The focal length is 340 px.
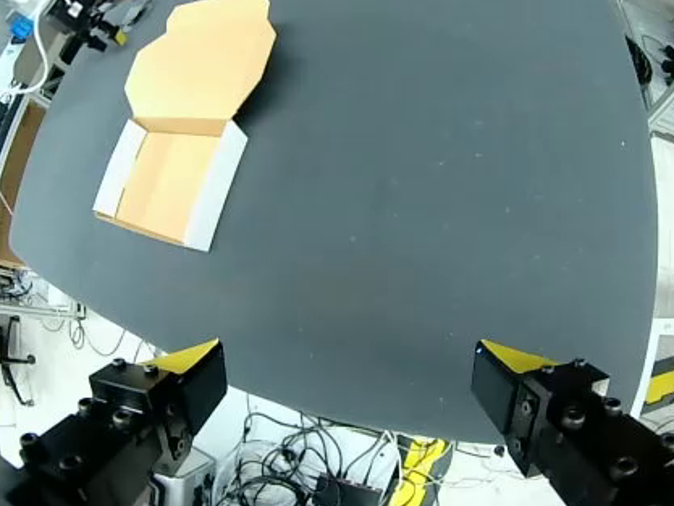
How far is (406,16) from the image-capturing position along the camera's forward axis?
1.153ft

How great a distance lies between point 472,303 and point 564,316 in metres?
0.092

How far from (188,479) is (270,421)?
362 millimetres

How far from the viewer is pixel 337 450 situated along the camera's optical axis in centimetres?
91.6

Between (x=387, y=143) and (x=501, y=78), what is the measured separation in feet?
0.506

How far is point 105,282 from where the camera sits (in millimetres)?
407

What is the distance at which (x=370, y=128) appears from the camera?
1.104 feet

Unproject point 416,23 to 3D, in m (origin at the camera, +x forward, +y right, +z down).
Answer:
(0.346, 0.096, -0.285)

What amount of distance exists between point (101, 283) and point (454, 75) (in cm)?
54.1

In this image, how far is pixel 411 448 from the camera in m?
0.903

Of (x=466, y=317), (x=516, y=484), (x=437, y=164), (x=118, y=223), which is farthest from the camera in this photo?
(x=516, y=484)

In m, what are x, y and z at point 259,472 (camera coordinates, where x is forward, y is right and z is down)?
(0.940, -0.263, 0.732)

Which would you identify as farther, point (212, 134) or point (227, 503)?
point (227, 503)

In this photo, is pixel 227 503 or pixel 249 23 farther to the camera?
pixel 227 503

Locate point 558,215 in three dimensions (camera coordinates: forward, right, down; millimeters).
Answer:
(272, 209, -32)

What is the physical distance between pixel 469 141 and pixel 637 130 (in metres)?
0.217

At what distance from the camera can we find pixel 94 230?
0.432 m

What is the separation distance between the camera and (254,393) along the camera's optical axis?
0.323 meters

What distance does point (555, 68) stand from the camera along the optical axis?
0.291 m

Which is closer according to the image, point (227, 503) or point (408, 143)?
point (408, 143)

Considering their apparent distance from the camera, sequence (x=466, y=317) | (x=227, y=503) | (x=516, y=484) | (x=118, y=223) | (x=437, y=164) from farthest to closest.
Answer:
(x=227, y=503), (x=516, y=484), (x=118, y=223), (x=437, y=164), (x=466, y=317)

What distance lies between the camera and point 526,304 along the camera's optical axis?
0.270 m

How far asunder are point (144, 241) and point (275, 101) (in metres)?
0.245
